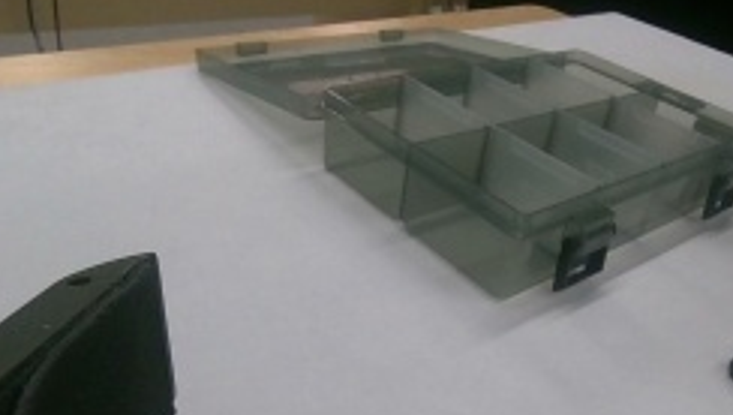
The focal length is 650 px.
**Can you tell me whether pixel (79, 25) or pixel (334, 209) is closer to the camera? Return JSON.**
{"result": "pixel (334, 209)"}

**Range to pixel (88, 389)? (in inches) Return JSON.**
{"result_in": 2.8}

**Depth estimate for pixel (241, 166), please. (in inches) Return JSON.**
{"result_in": 12.8}

**Could you estimate how far pixel (364, 404) is from the camera? (in inches) Return JSON.**
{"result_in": 8.0}

**I'd like to know which is nearer the camera: pixel (88, 338) or pixel (220, 227). Return JSON.**
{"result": "pixel (88, 338)"}

**What is the true 3D distance from pixel (241, 166) to pixel (220, 227)? (in inches) Return JSON.**
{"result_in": 2.1}

**Tell me how far it is between pixel (364, 404) and pixel (79, 25). (in inches) Return JSON.**
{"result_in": 59.0}

